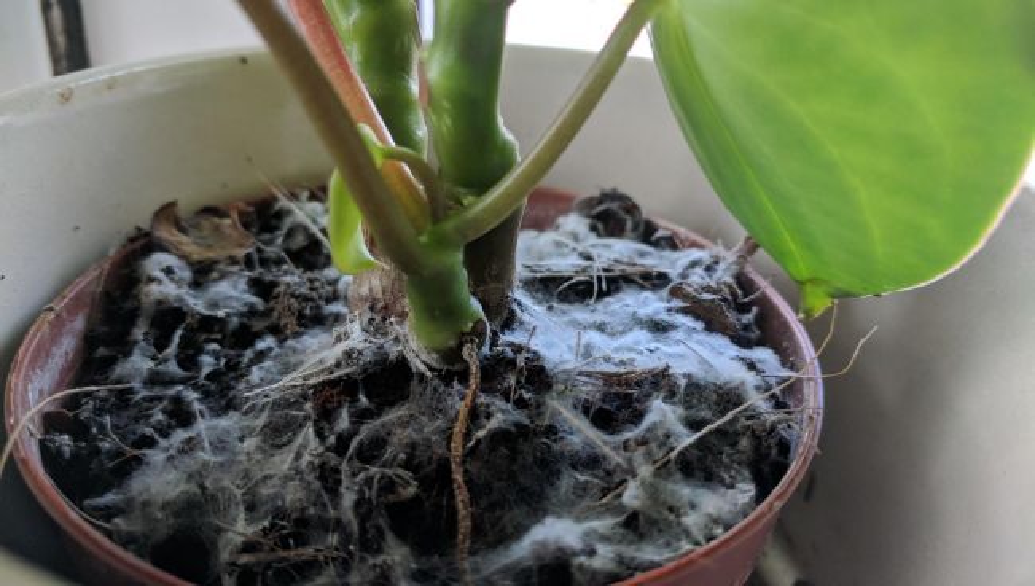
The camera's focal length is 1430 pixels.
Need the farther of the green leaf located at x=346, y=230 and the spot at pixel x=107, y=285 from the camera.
The spot at pixel x=107, y=285
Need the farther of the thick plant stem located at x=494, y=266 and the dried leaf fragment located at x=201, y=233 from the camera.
The dried leaf fragment
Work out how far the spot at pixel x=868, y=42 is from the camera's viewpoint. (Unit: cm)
18.0 cm
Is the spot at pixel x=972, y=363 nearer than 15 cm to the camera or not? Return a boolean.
False
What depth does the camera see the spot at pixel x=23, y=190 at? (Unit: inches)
9.4 in
